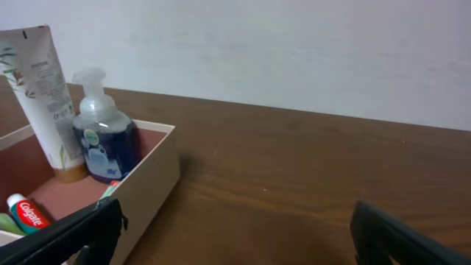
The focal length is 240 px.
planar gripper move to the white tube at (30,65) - left by 239 mm and up by 26 mm
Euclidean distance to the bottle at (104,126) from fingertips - 261 mm
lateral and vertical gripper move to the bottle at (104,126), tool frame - left by 162 mm and down by 46 mm
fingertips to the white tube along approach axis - 210 mm
